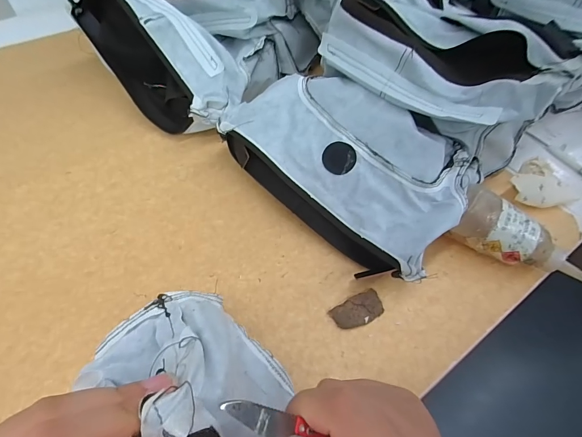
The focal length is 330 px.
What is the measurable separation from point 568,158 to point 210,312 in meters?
0.558

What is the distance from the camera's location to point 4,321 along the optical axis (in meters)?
0.326

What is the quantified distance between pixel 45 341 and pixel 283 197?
0.282 m

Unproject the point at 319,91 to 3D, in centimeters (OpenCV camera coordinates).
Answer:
(3.6, -15.8, 40.5)

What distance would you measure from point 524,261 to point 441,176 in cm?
12.5

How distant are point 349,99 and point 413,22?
133 mm

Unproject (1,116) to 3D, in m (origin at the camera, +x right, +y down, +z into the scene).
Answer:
(-0.430, -0.152, 0.485)

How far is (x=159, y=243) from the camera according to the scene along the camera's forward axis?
0.380 meters

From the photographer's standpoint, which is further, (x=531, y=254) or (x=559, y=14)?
(x=559, y=14)

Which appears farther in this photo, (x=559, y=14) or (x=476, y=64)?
(x=559, y=14)

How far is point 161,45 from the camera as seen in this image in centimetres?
44.7

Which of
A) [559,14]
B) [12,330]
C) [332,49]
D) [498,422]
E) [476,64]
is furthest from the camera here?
[498,422]

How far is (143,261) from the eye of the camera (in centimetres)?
36.8

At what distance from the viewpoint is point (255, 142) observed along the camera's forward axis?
391 mm

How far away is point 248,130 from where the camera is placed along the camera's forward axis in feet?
1.297

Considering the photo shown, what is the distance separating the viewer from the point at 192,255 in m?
0.376

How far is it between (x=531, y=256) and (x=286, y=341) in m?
0.270

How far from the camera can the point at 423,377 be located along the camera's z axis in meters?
0.310

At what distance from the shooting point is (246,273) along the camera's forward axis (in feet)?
1.199

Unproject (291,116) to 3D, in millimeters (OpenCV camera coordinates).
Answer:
(0, -123, 395)

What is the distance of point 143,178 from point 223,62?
0.635 feet

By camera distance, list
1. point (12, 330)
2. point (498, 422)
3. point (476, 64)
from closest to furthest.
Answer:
point (12, 330)
point (476, 64)
point (498, 422)

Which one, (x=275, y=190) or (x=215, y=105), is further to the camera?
(x=215, y=105)
